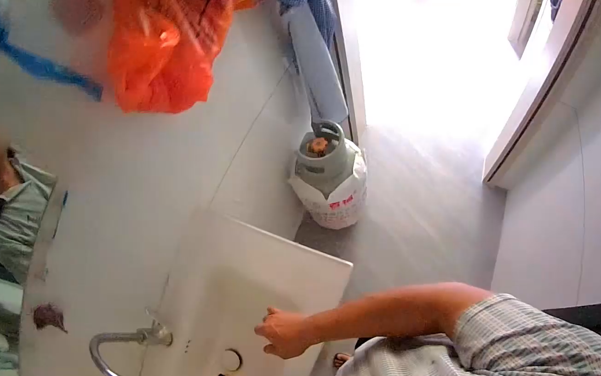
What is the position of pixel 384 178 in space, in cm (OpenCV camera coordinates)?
(51.4, -6.1, 168.6)

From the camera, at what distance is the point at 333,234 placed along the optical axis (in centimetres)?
159.5

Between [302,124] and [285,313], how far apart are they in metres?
0.850

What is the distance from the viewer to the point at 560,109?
2.227 feet

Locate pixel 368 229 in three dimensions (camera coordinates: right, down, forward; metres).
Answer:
(0.397, 0.244, 1.610)

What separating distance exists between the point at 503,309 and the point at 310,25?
35.60 inches

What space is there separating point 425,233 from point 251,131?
1081mm

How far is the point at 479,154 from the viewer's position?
5.290 ft

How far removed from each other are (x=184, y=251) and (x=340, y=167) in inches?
24.80

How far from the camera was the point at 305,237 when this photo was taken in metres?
1.545

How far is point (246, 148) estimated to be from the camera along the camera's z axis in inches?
36.64

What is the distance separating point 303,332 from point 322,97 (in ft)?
2.887

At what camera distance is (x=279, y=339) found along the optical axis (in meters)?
0.451

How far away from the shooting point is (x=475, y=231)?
1.354 metres

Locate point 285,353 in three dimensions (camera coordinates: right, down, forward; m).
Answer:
(-0.036, 0.296, 0.449)

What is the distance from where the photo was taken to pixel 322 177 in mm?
1051

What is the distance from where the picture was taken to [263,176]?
3.298ft
